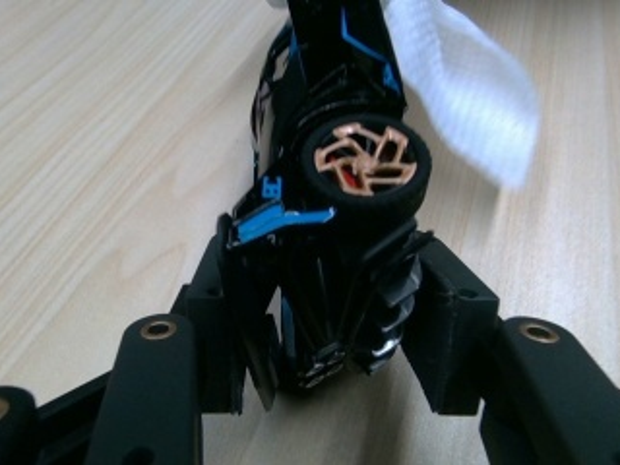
Could you tell me the width of the wheel @ (363, 155)? A rough figure will do.
=> Looks like 22 mm.
